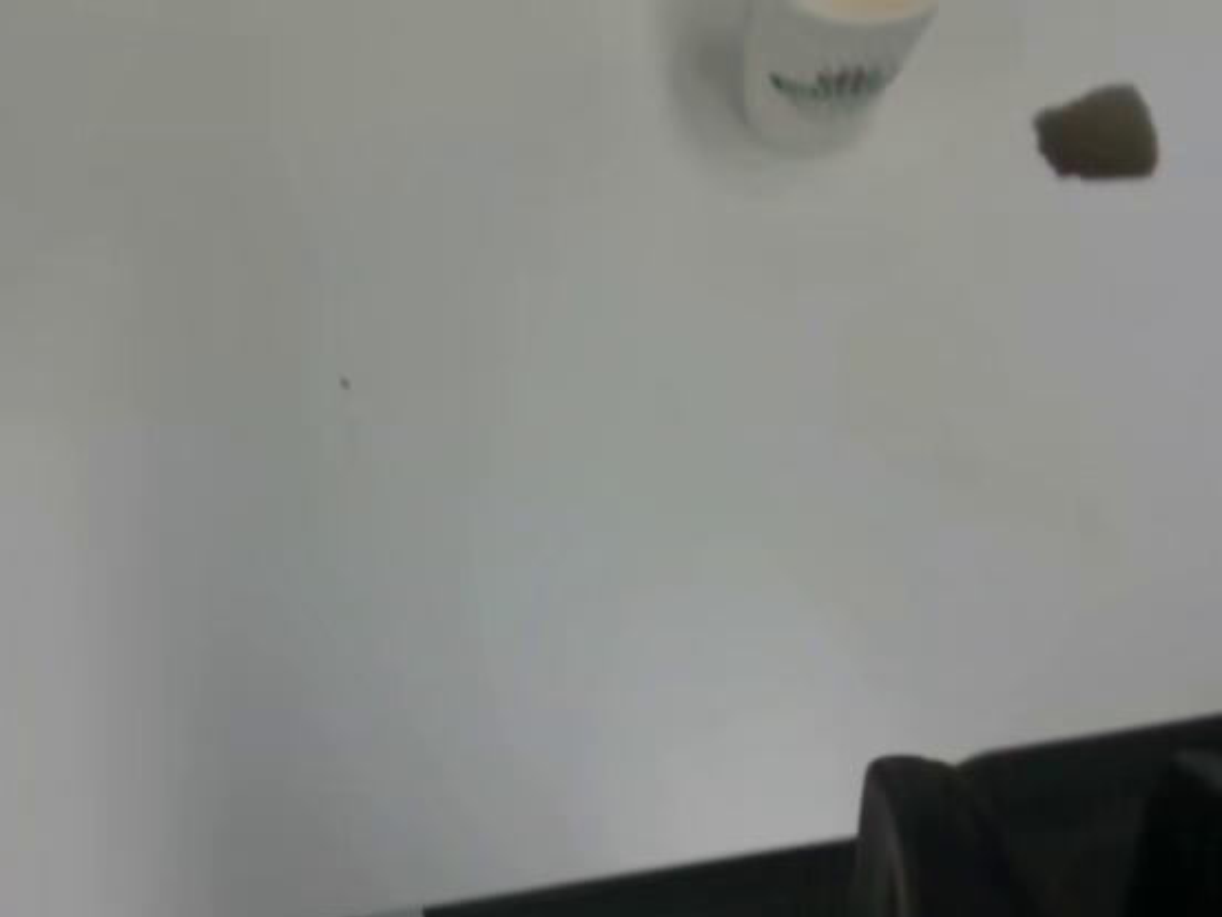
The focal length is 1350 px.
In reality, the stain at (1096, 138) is 5.4 cm wide.
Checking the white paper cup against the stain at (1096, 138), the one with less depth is the white paper cup.
